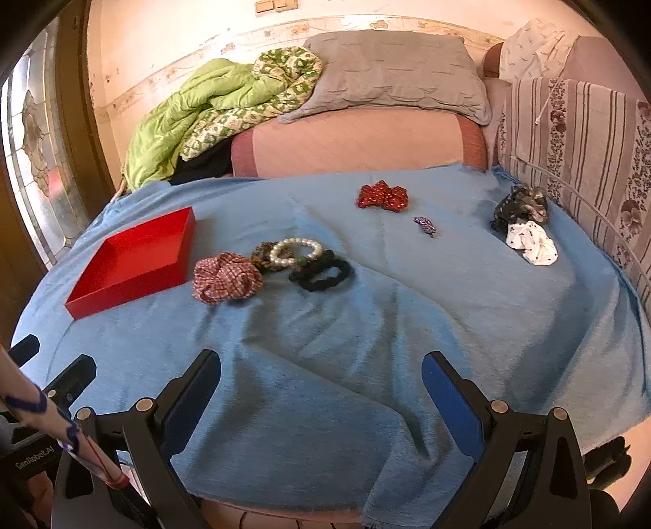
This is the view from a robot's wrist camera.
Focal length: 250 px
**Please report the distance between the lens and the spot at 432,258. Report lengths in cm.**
28.9 centimetres.

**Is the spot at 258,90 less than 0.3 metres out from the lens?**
no

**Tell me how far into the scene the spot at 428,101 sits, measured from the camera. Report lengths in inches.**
Close to 21.5 inches.

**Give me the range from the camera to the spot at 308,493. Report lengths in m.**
Estimated at 0.115 metres.

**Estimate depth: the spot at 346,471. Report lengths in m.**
It's about 0.126 metres away.

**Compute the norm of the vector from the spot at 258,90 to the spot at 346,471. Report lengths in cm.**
Estimated: 82.8 centimetres.

